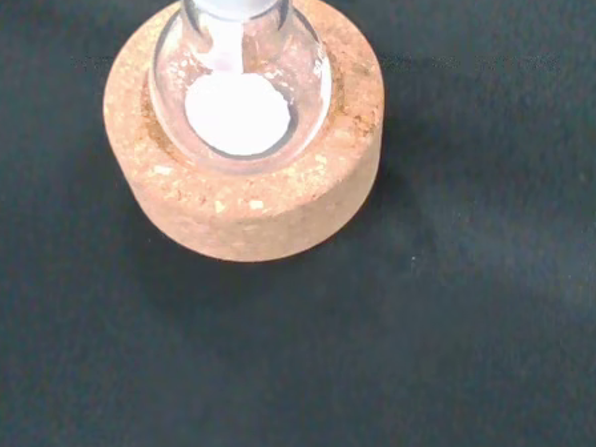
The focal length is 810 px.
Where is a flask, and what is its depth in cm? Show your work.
Location: (240, 107)
Edge pixels: (153, 59), (329, 59)
Size in pixels = 329 - 153 = 176 px
True size ≈ 4.7 cm
Distance from the camera = focal length * true size / size in pixels = 810 * 4.7 / 176 = 21.6 cm
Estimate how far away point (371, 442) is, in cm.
21.5
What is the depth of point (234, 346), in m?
0.227
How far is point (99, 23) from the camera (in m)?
0.275
